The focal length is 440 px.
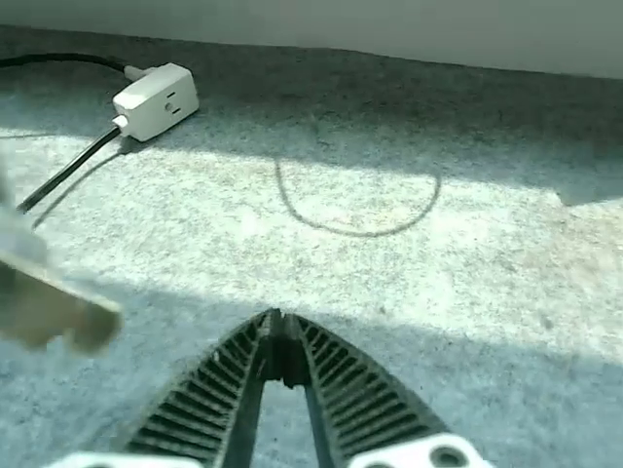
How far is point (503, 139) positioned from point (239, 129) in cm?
17.0

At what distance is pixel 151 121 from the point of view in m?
0.270

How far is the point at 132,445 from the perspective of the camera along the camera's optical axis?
7.5cm

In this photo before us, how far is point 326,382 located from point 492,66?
322 millimetres

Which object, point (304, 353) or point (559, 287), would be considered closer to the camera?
point (304, 353)

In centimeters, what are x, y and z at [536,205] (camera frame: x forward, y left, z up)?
(24.6, -11.9, 1.6)

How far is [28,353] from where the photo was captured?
0.610 feet

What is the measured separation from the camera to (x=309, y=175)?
25.8cm

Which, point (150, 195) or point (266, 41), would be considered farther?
point (266, 41)

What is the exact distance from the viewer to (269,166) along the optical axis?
26.3 centimetres

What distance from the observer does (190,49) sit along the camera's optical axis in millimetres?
347

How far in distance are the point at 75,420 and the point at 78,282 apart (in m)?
0.067

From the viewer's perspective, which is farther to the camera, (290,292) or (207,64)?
(207,64)

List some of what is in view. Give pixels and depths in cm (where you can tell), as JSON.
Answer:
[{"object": "black cord", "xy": [58, 58]}, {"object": "white outlet socket", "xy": [157, 100], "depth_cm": 26.7}]

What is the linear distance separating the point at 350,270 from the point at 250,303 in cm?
5.1

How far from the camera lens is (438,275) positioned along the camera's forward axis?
215 mm

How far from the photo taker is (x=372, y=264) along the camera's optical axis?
21.9 cm

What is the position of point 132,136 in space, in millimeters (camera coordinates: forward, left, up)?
(278, 120, 61)
